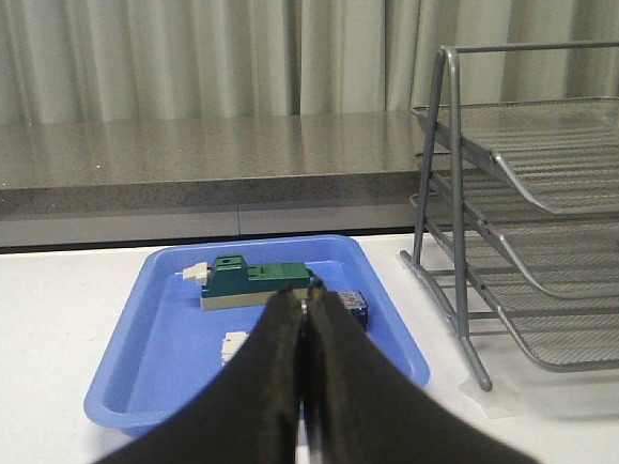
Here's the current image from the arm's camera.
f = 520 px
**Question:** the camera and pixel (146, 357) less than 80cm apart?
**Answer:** yep

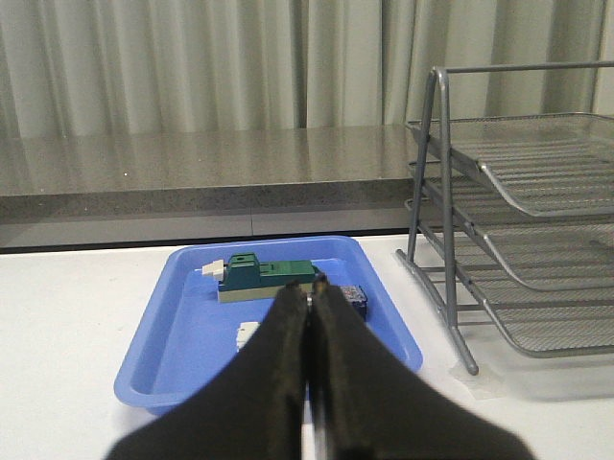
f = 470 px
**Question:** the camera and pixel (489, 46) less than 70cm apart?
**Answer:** nope

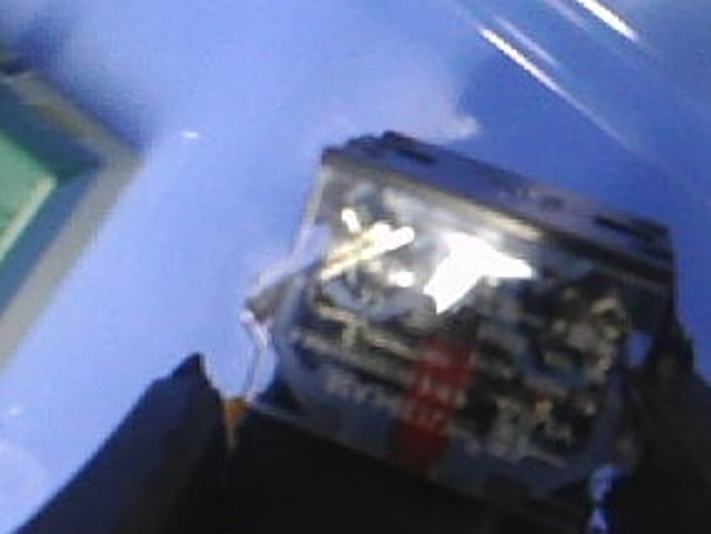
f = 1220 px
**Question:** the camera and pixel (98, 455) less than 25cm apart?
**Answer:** yep

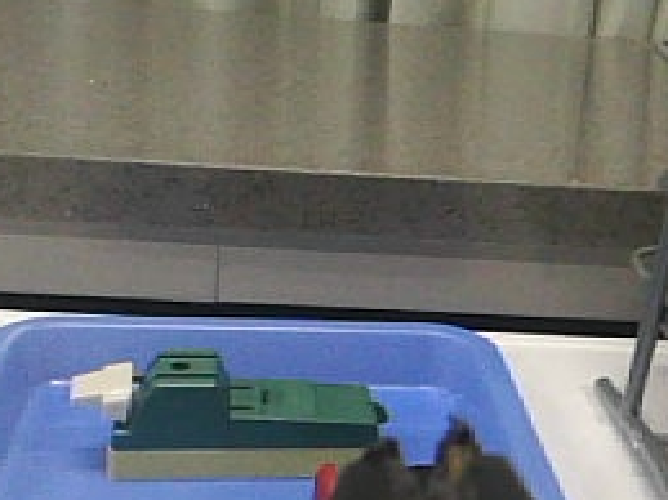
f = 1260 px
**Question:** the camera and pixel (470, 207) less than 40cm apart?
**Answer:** nope

